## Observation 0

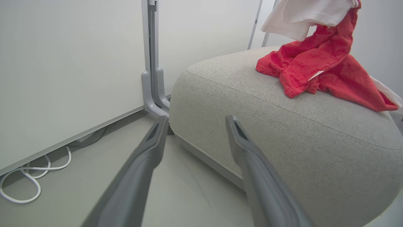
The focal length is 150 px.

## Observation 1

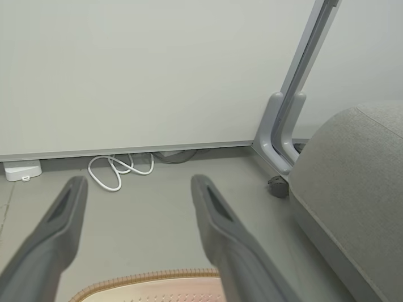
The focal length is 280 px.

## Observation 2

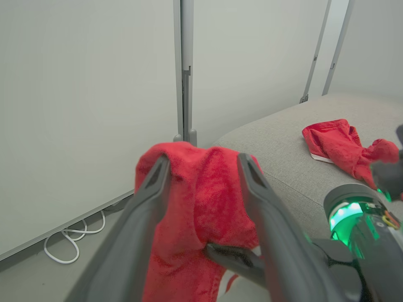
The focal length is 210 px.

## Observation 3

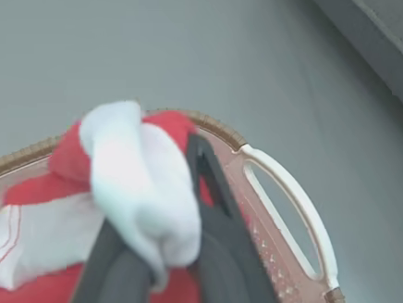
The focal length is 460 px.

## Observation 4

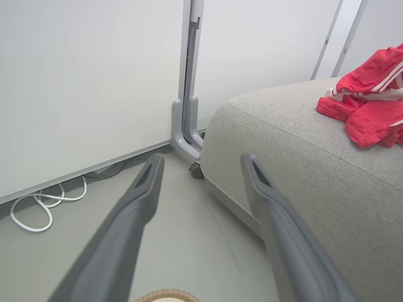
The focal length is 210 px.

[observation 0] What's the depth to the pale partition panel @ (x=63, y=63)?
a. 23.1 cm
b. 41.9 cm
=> b
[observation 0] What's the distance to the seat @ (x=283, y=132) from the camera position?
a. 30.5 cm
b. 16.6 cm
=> a
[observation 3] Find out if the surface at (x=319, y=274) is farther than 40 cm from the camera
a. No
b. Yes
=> a
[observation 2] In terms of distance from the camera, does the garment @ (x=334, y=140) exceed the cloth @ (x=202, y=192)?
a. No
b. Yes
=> b
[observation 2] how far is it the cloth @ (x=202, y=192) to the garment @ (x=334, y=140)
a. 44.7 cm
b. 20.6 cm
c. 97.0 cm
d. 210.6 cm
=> a
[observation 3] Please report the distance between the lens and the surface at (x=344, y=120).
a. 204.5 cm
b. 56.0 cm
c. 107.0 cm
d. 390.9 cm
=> b
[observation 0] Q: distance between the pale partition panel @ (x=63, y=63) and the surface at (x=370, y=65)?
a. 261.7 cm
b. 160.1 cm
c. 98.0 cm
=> b
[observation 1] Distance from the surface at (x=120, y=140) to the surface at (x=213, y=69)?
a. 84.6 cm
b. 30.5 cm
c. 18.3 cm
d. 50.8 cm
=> b
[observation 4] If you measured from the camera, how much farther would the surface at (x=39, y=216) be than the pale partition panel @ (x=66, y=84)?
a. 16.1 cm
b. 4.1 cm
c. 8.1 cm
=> c
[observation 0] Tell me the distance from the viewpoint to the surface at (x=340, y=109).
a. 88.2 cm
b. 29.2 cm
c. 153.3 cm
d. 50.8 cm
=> b
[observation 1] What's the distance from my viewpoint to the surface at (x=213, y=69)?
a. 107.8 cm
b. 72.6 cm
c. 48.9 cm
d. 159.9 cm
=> b
